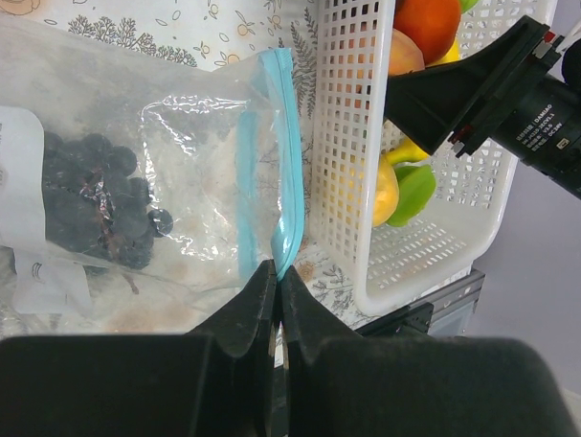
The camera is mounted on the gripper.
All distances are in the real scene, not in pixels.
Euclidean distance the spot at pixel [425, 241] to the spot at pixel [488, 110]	8.2in
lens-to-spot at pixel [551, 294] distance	27.0in
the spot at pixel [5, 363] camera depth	1.2in
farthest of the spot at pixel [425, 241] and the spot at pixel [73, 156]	The spot at pixel [425, 241]
